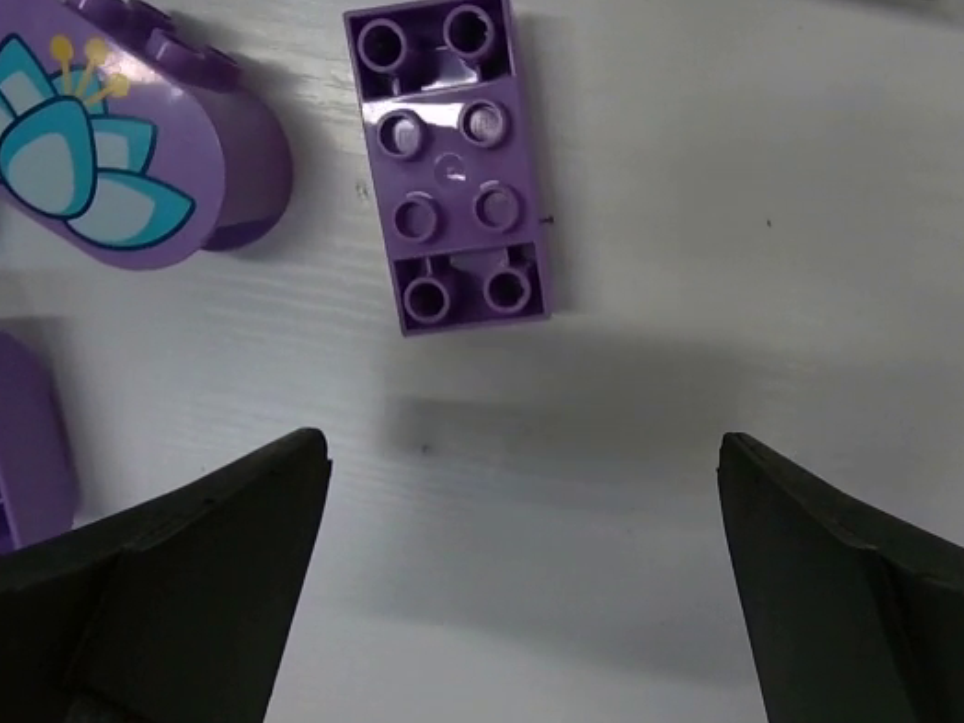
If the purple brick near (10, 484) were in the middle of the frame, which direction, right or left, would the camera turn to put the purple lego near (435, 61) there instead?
Right.
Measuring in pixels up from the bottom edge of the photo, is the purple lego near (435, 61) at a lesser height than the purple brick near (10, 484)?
No.
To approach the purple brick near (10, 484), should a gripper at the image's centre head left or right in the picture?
Left.
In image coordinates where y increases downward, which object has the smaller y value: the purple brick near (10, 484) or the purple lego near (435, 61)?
The purple lego.
